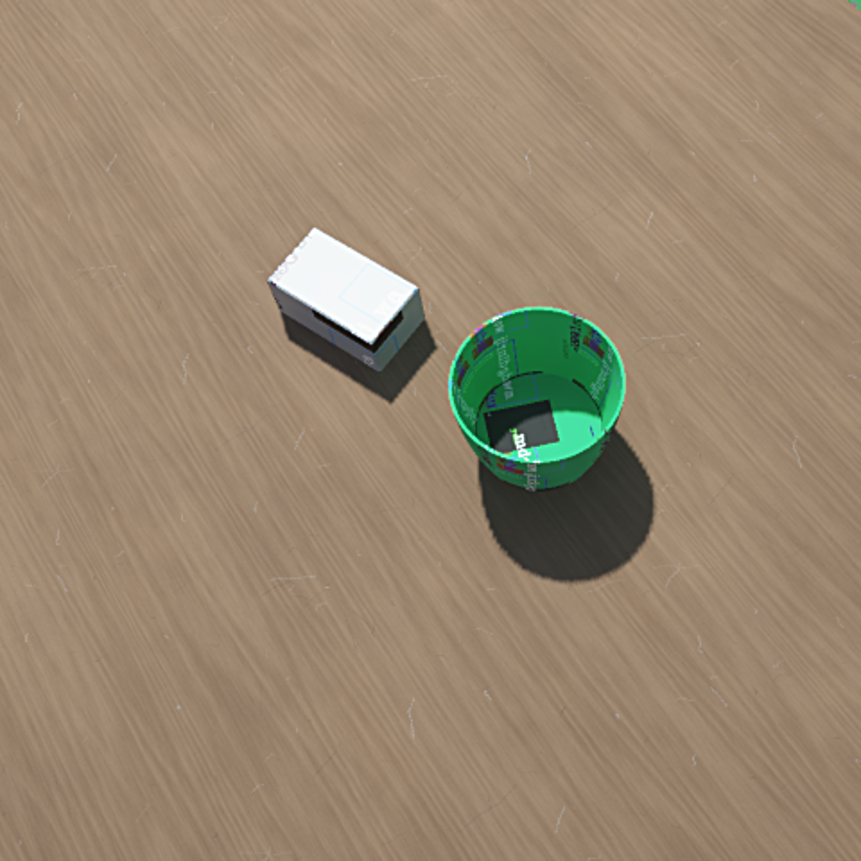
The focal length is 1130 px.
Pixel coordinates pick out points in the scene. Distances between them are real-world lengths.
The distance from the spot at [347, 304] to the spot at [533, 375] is 0.075 m.
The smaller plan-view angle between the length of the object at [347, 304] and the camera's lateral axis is 37 deg.
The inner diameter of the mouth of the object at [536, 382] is 0.057 m.
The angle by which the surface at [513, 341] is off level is 81 deg.
